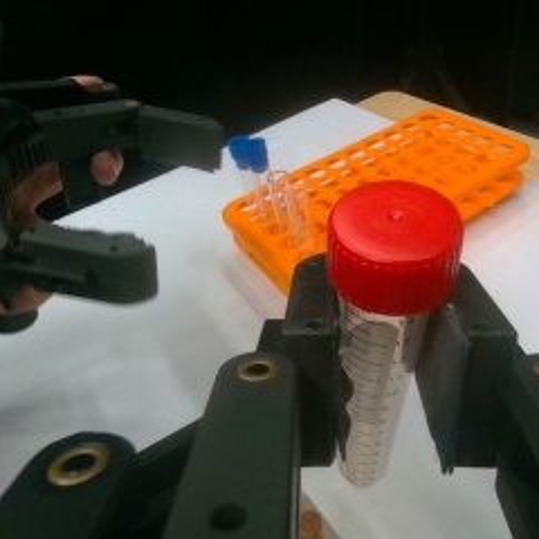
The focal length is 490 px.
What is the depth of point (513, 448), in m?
0.072
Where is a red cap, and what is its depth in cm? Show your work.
Pixel: (394, 230)
Opposite edges: (395, 180), (395, 313)
Span in pixels = 313 − 180 = 133 px
Real span ≈ 2.3 cm
Distance = focal length × real span / span in pixels = 490 × 2.3 / 133 = 8.5 cm
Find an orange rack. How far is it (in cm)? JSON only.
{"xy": [441, 151], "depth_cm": 42.1}
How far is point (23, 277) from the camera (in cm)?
15.3
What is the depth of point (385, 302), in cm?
7.8
